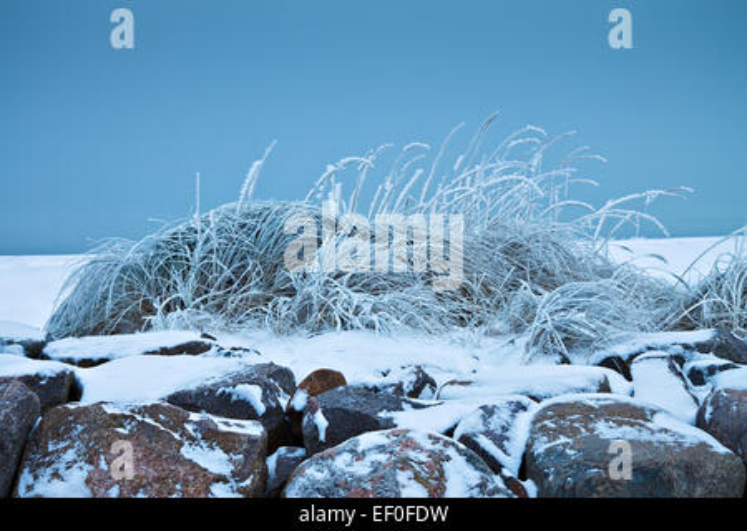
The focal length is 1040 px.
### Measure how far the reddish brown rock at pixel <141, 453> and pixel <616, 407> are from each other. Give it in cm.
~142 centimeters

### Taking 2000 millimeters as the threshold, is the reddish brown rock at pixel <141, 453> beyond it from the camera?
yes

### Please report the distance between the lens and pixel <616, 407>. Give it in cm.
~318 centimeters

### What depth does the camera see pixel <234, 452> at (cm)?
~301 centimeters

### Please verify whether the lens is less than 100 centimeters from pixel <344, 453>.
no

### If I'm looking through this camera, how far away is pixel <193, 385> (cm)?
~342 centimeters

